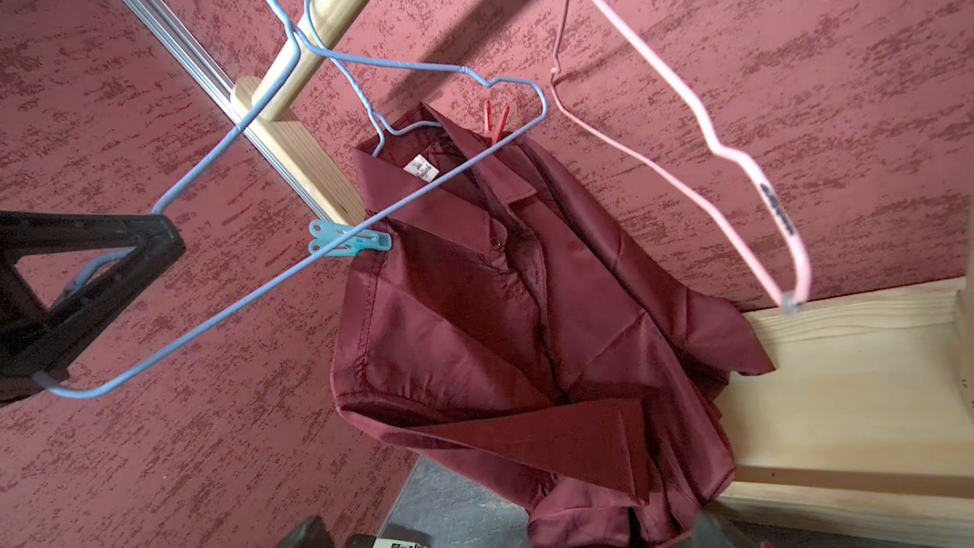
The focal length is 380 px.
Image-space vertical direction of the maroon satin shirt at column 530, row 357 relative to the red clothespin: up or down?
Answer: Down.
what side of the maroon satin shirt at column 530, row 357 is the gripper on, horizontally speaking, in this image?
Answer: Left.
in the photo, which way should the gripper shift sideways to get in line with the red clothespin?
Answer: Left.
